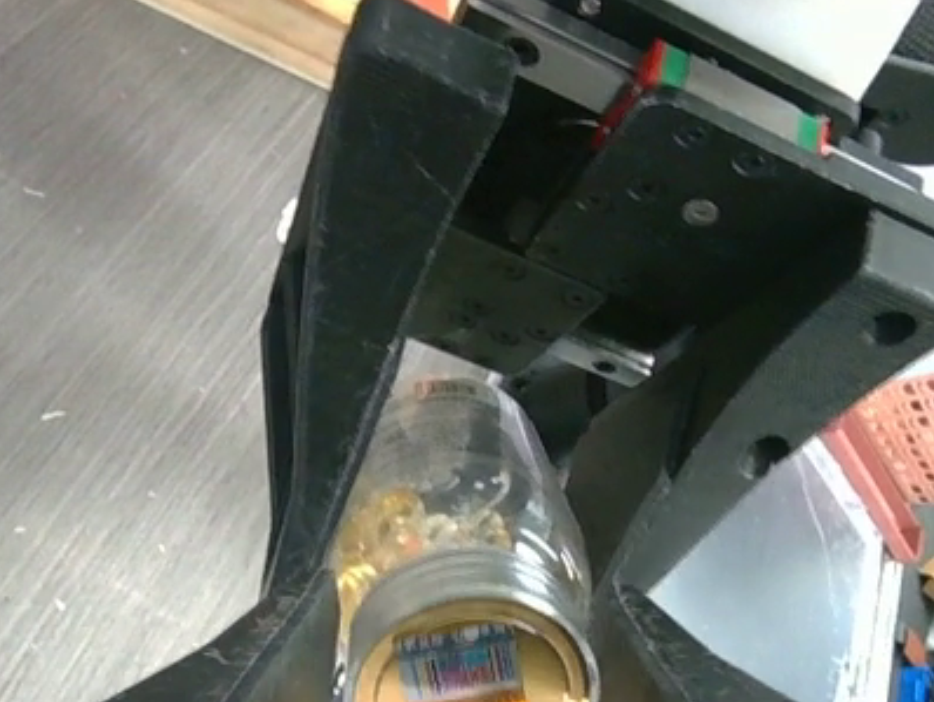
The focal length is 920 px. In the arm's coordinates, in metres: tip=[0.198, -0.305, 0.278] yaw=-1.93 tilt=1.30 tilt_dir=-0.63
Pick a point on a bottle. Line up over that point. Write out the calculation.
Bottle: at (470, 684)
Going straight down, the gripper lands at: (460, 591)
Gap right in the picture ≈ -0.003 m
Gap up in the picture ≈ -0.016 m
Picture right, in the arm's axes = (cos(yaw), sin(yaw)) = (cos(-1.93), sin(-1.93)) = (-0.352, -0.936)
Picture up, in the arm's axes = (-sin(yaw), cos(yaw)) = (0.936, -0.352)
Move = gap right × picture right + gap up × picture up = -0.003 × (-0.352, -0.936) + (-0.016) × (0.936, -0.352) = (-0.014, 0.008) m
Target = tip + move = (0.198, -0.305) + (-0.014, 0.008) = (0.184, -0.297) m
Length of the move = √((-0.014)² + 0.008²) = 0.016 m
Lined up before the move (within 0.02 m)? 0.016 < 0.02, so yes
